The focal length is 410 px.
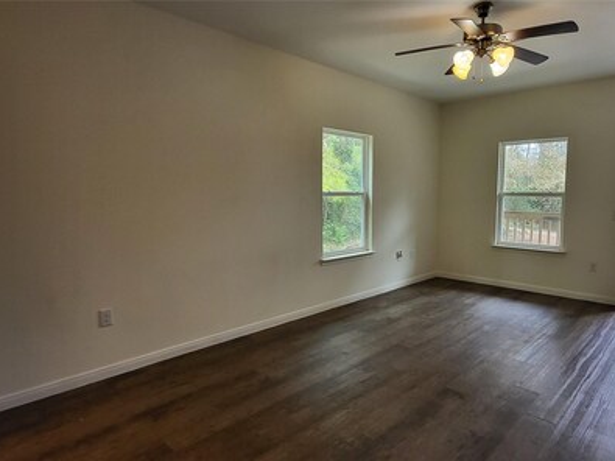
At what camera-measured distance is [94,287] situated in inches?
113

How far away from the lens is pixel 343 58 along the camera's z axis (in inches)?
151

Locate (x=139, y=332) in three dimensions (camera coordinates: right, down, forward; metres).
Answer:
(-1.17, 0.72, 3.09)

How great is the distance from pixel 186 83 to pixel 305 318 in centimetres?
233

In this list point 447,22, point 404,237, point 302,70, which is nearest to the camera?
point 447,22

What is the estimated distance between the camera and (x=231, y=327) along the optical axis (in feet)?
11.8

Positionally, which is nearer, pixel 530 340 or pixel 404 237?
pixel 530 340

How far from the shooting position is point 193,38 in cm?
318

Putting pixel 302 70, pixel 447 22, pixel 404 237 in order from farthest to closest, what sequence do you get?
pixel 404 237, pixel 302 70, pixel 447 22

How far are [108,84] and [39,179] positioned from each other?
2.41 ft

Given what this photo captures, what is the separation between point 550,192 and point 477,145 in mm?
1121

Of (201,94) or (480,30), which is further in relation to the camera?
(201,94)

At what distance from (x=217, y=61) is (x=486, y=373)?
3.07 metres

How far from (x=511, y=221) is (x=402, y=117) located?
197 centimetres

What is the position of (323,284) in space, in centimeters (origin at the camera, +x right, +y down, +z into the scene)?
(18, 56, 430)

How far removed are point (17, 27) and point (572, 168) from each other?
506 centimetres

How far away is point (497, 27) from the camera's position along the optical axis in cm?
250

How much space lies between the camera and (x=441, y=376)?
271 cm

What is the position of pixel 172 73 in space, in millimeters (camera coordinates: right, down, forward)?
(-948, -1122, 3096)

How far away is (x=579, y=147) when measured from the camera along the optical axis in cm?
433

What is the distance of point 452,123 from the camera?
5508mm

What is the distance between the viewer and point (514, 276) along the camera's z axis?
5007mm

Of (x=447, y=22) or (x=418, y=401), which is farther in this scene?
(x=447, y=22)
